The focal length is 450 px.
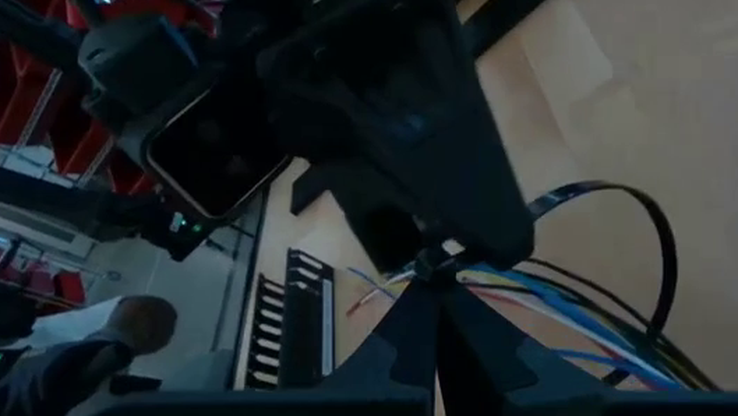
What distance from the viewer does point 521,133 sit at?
0.310m

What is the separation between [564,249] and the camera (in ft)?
0.797

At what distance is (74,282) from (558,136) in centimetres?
390.2

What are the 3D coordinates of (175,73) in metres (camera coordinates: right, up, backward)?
(-0.062, 0.043, -0.148)

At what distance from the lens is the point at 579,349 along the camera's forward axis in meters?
0.211

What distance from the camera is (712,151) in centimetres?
20.6

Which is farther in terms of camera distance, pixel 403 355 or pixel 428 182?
pixel 428 182

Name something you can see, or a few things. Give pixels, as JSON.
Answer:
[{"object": "person", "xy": [69, 351]}]

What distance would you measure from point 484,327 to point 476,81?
0.073 metres

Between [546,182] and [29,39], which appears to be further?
[29,39]

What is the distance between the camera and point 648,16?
27.2 cm

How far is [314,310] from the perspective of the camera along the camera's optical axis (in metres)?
0.367

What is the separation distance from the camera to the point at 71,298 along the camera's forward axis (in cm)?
330.8

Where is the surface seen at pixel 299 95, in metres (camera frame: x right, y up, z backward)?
(-0.019, 0.031, -0.128)

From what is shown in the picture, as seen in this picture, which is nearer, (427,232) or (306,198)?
(427,232)

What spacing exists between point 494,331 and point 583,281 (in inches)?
6.98

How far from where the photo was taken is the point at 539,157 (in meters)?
0.287

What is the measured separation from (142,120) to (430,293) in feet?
0.361
